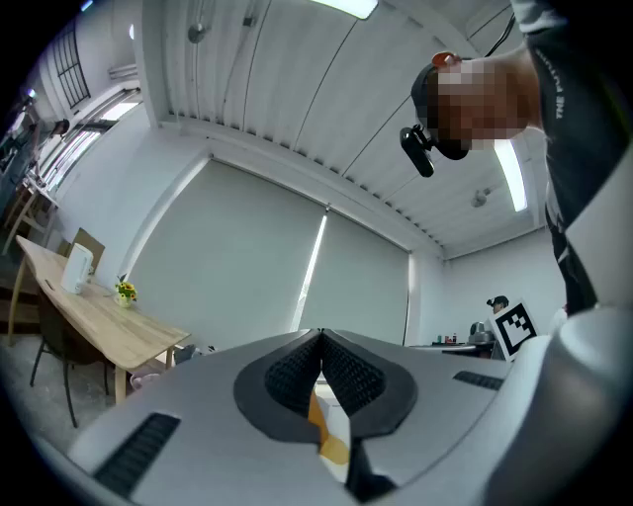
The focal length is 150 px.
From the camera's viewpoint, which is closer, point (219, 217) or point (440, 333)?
point (219, 217)

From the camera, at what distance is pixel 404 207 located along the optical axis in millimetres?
2039

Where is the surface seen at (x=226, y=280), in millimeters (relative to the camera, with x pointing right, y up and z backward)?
(-874, -234, -1294)

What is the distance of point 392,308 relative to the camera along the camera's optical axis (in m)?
1.97

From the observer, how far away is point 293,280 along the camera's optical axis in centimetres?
156.9

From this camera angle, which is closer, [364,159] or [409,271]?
[364,159]

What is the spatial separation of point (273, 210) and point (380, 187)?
4.783ft

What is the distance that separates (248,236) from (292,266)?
1.856ft

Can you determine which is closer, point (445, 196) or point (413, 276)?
point (445, 196)

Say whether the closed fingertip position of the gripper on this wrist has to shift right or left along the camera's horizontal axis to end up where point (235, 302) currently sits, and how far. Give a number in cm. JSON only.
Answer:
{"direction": "left", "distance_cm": 78.6}

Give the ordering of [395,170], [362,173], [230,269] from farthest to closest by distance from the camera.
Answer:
[362,173] > [395,170] > [230,269]

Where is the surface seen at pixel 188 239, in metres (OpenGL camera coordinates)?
(-1.298, 0.162, -1.216)

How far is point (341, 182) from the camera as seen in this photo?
1.84 meters

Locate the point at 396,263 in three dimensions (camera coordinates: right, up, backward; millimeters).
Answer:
(1262, -123, -2260)

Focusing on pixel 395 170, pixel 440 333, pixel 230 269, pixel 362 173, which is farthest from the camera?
pixel 440 333

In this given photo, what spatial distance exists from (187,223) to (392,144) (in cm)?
233.1

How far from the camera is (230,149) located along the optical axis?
4.910ft

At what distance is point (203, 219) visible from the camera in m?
1.32

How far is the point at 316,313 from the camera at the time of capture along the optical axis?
5.025 feet

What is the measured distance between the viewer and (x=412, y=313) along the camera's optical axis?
1994 mm

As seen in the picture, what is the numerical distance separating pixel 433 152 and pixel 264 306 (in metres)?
2.42

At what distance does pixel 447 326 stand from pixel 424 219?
1955mm

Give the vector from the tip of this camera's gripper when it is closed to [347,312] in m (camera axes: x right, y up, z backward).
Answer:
(0.338, -0.619, -1.566)

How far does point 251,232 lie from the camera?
1.51m

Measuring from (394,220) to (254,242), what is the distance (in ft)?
6.35

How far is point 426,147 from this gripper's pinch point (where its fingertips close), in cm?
37.8

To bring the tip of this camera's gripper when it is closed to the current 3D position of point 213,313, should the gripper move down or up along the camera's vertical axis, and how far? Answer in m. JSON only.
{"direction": "down", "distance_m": 0.482}
